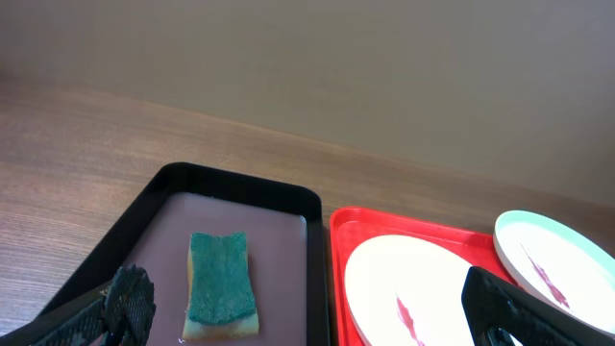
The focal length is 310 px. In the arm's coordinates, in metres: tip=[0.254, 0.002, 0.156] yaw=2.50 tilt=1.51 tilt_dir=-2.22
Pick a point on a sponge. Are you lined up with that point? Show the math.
Sponge: pixel (221, 315)
Where the gripper would land if it went straight down: below the image
Offset right in the image ≈ -0.030 m
Offset up in the image ≈ 0.077 m
Image right, in the arm's axes = (cos(yaw), sin(yaw)) = (cos(2.50), sin(2.50)) = (-0.801, 0.598)
Image up, in the arm's axes = (-sin(yaw), cos(yaw)) = (-0.598, -0.801)
Move = offset right × image right + offset up × image up = -0.030 × (-0.801, 0.598) + 0.077 × (-0.598, -0.801) = (-0.022, -0.080) m
Goal = tip + move = (0.254, 0.002) + (-0.022, -0.080) = (0.232, -0.078) m
Distance to move = √((-0.022)² + (-0.080)²) = 0.083 m
Lined up (within 0.02 m)? 0.083 ≥ 0.02, so no
